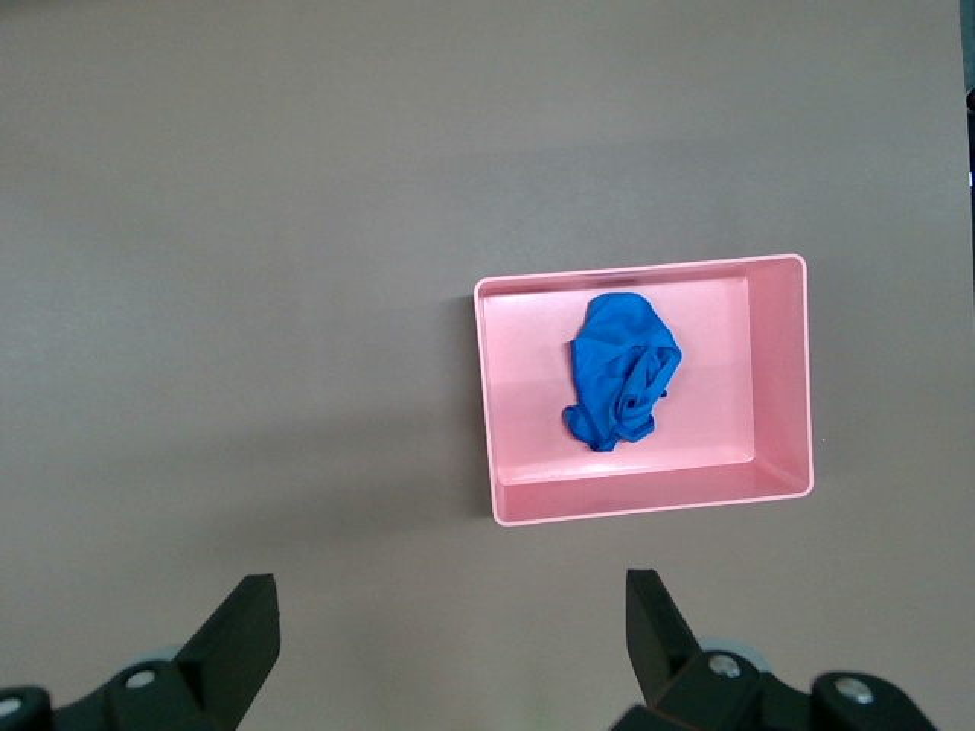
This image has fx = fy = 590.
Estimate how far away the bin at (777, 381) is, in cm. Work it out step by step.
Real size ≈ 33.4 cm
Opposite edges: (484, 403), (809, 375)
Size in the image = √((809 - 484)² + (403 - 375)²) = 326 px
Distance = focal length · real size / size in the image = 590 · 33.4 / 326 = 60.4 cm
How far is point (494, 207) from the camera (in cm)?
64.1
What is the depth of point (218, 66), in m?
0.616
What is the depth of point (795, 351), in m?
0.583
